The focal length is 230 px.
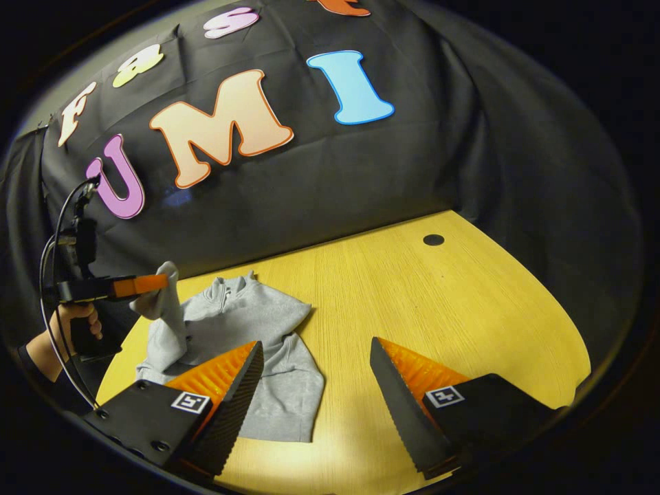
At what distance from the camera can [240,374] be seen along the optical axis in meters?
0.096

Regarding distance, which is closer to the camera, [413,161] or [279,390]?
[279,390]

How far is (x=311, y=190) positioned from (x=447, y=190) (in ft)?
1.345

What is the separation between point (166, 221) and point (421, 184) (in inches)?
31.77

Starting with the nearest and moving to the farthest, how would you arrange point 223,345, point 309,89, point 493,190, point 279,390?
point 279,390, point 223,345, point 309,89, point 493,190

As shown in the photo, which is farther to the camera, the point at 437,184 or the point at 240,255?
the point at 240,255

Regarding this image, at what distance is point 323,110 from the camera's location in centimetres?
47.9

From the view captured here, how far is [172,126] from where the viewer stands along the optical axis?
429 mm

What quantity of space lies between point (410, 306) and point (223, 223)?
568mm

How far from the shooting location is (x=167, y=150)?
463 millimetres

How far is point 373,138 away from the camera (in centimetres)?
51.6

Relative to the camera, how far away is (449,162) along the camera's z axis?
540 mm

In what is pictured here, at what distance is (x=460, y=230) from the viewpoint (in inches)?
20.30

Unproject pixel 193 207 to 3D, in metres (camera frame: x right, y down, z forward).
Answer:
(-0.416, -0.142, 0.578)

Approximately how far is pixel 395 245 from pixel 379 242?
0.163 ft

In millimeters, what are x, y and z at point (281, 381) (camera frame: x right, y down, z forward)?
(-73, 244, 287)

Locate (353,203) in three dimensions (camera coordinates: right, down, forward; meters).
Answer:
(0.065, -0.138, 0.605)

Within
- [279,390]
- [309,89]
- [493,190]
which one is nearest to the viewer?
[279,390]

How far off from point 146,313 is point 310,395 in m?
0.307

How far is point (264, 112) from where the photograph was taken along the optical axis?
46.7cm

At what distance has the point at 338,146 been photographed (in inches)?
20.72

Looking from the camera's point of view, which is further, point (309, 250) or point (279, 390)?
point (309, 250)

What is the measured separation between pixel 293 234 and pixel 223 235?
225 millimetres
